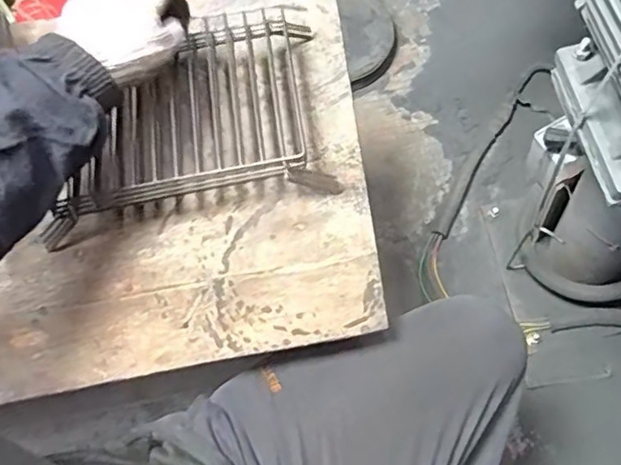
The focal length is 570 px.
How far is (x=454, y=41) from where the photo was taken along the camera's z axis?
1.267 meters

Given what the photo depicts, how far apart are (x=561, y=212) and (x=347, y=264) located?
0.485 metres

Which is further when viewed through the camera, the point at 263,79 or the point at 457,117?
the point at 457,117

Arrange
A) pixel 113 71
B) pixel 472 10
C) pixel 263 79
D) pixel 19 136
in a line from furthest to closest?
1. pixel 472 10
2. pixel 263 79
3. pixel 113 71
4. pixel 19 136

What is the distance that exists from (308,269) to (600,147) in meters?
0.325

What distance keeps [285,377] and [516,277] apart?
58.6 centimetres

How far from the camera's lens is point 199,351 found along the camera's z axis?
0.562m

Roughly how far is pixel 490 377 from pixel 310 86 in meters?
0.370

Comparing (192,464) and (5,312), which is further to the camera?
(5,312)

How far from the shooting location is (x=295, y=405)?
0.541 meters

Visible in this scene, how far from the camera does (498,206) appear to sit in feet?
3.546

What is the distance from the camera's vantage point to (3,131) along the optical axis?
0.470 meters

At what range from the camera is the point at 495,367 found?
0.534m

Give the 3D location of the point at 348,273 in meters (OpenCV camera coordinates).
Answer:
(0.039, 0.039, 0.559)

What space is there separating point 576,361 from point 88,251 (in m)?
0.754

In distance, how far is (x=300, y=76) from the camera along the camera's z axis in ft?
2.167

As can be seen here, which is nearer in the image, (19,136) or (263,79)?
(19,136)

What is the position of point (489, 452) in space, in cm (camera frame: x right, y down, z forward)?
(18.4, 22.6, 57.9)

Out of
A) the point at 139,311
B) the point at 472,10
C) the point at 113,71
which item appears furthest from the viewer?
the point at 472,10

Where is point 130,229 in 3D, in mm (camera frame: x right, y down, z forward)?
(-177, -5, 630)

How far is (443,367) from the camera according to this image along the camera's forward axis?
1.738 feet

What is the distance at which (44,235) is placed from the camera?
0.638 metres

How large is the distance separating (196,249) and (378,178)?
2.042ft
